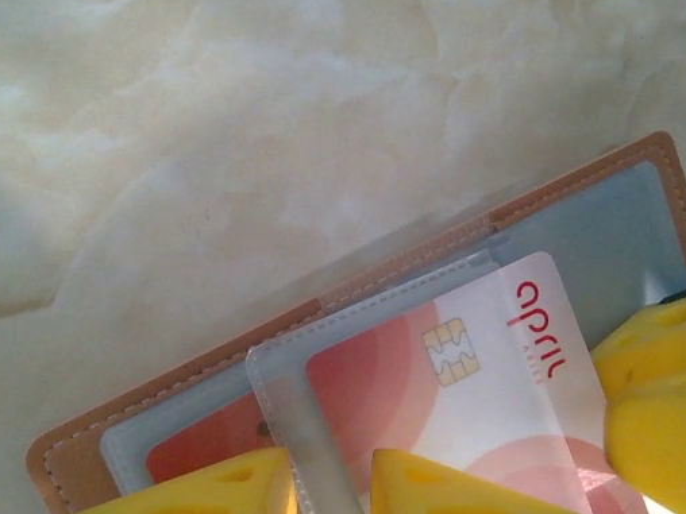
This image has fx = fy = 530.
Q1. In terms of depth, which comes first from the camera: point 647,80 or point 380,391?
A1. point 380,391

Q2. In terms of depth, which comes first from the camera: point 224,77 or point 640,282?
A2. point 224,77

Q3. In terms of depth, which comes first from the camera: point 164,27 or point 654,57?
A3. point 164,27

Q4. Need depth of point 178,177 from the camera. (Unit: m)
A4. 0.098 m

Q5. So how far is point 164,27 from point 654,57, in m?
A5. 0.125 m

